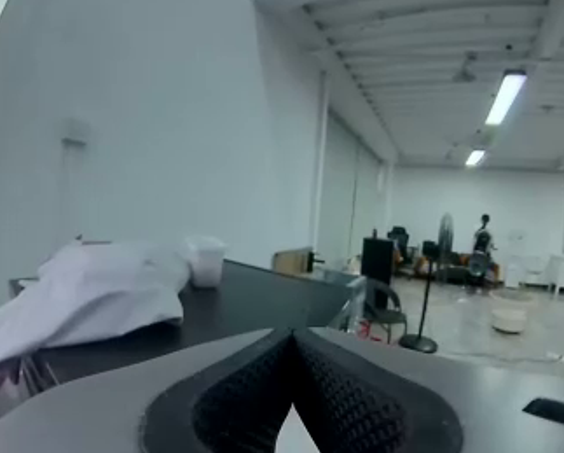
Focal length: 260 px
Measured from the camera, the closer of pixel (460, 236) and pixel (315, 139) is pixel (315, 139).
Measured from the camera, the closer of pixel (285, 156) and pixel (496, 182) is pixel (285, 156).
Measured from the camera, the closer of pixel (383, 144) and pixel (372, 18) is pixel (372, 18).
